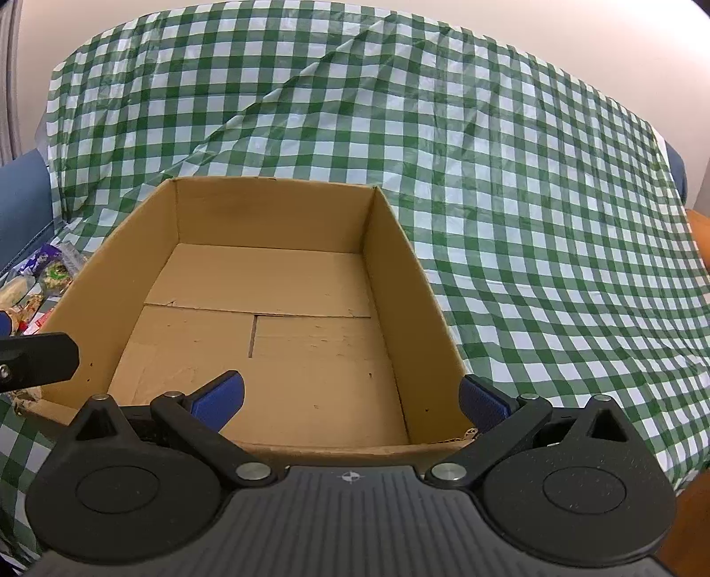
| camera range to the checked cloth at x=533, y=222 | 0.569 m. |
